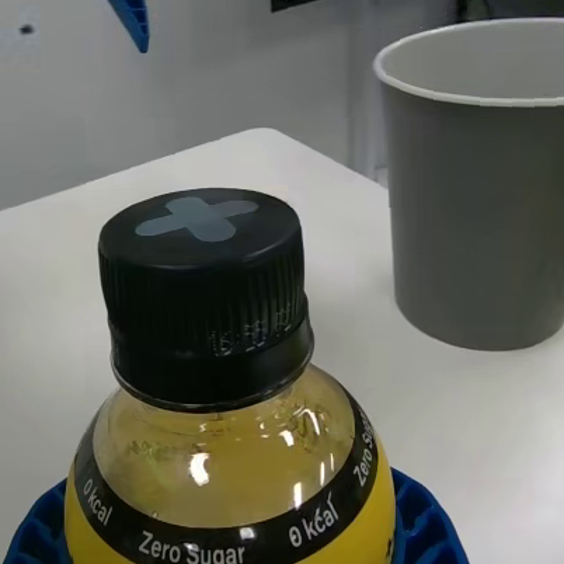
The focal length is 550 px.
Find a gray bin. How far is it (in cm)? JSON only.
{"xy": [484, 149], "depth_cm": 36.0}
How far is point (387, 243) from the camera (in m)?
0.635
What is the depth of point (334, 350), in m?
0.510
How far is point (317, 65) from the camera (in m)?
1.947
